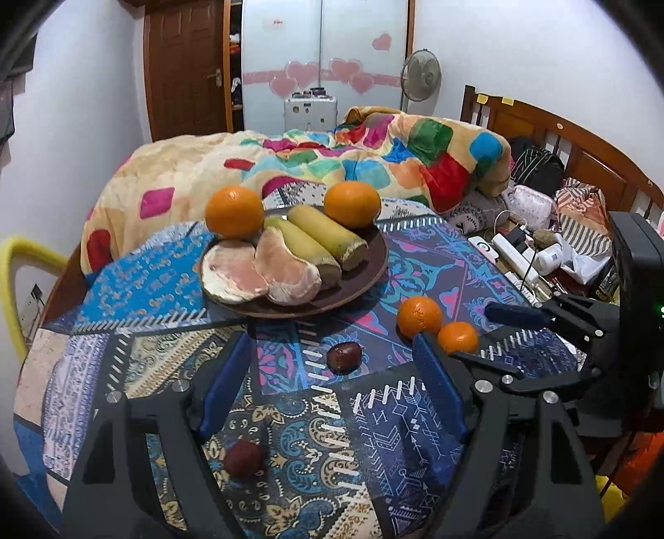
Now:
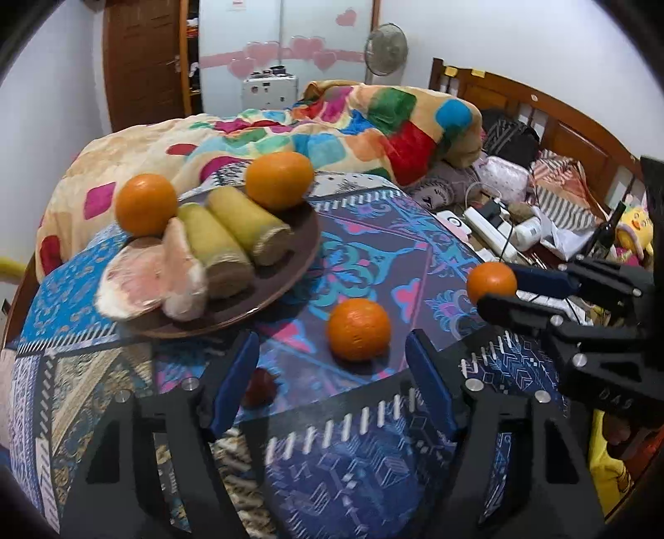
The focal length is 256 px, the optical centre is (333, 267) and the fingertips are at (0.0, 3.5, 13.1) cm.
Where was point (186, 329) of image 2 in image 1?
[292, 312]
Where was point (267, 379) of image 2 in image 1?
[358, 350]
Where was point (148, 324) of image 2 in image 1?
[253, 308]
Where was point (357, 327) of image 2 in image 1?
[422, 314]
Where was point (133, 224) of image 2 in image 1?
[225, 228]
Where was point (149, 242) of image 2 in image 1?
[238, 244]
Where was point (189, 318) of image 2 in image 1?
[301, 302]
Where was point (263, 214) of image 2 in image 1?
[345, 230]
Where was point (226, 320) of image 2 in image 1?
[326, 306]
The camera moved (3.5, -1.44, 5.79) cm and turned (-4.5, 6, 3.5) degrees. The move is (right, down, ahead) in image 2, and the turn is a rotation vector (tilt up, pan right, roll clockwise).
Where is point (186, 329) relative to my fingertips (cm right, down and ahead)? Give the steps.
In image 1: (292, 312)
Lens distortion: too large to triangulate
Estimated depth ≈ 12.4 cm
Right of the camera ≈ -8.3 cm
Down from the camera ≈ 3.5 cm
From the fingertips = (right, down, depth) - fingertips = (-8.3, 3.5, 12.4) - (0.0, 3.5, 13.1) = (-8.3, 0.0, -0.7) cm
Between the fingers? no
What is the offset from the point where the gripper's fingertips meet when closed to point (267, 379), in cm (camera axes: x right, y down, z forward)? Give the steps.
In image 1: (358, 350)
Lens distortion: too large to triangulate
Estimated depth ≈ 12.0 cm
Right of the camera ≈ -3.4 cm
Down from the camera ≈ 5.8 cm
From the fingertips = (right, down, depth) - fingertips = (-3.4, 5.8, 12.0) - (0.0, 3.5, 13.1) = (-3.4, 2.3, -1.1) cm
Between the fingers? no
